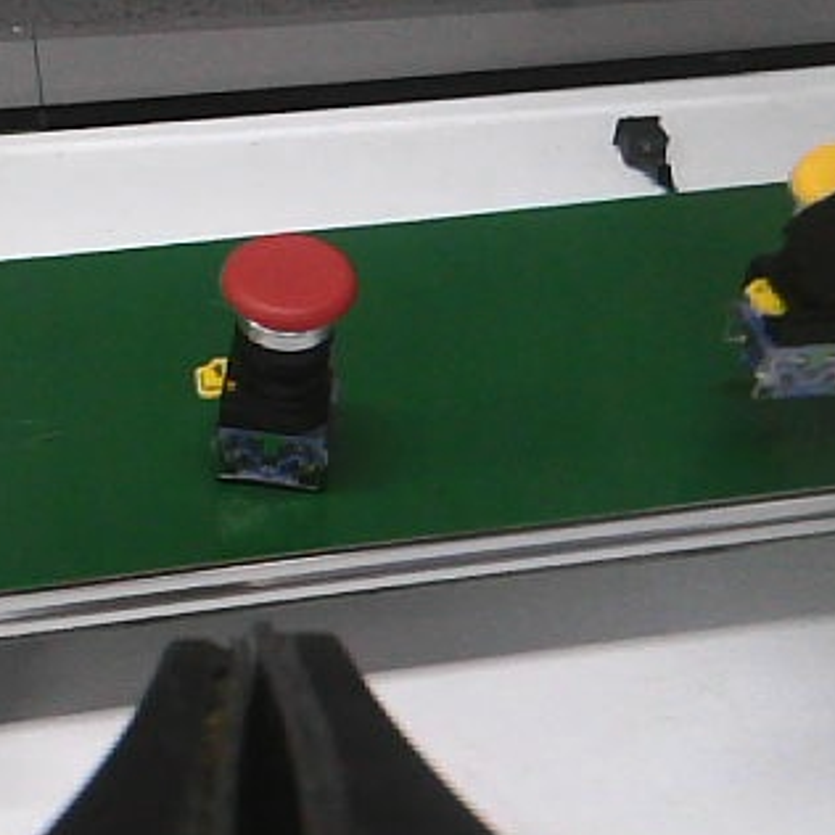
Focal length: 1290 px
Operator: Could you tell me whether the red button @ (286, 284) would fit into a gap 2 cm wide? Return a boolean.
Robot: False
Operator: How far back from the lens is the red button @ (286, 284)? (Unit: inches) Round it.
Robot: Approx. 14 in.
